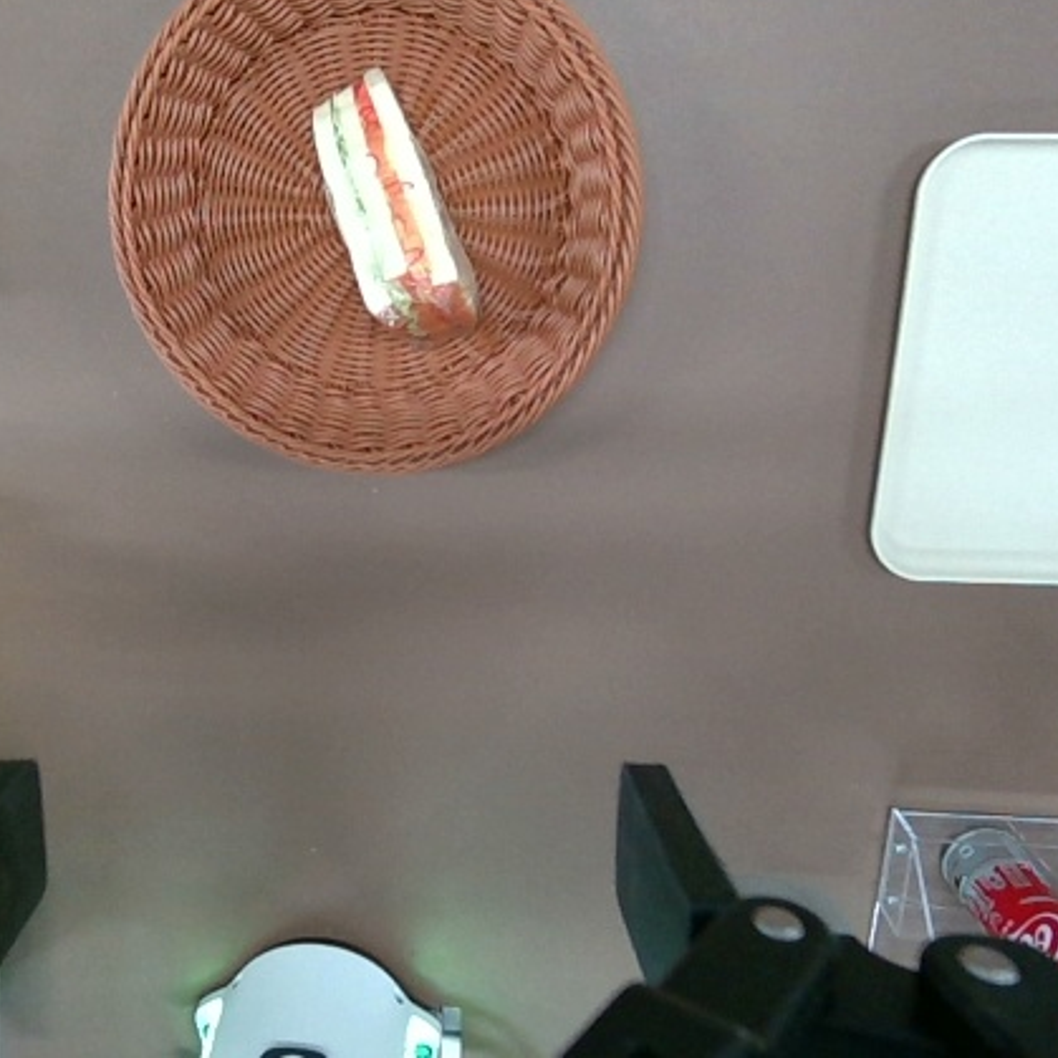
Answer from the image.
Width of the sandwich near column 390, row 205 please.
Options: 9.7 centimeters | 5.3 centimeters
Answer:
5.3 centimeters
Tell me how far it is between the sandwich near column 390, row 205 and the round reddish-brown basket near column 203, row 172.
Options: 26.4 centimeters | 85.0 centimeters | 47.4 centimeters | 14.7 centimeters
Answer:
14.7 centimeters
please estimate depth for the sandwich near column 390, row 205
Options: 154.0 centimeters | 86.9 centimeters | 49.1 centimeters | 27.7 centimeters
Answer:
49.1 centimeters
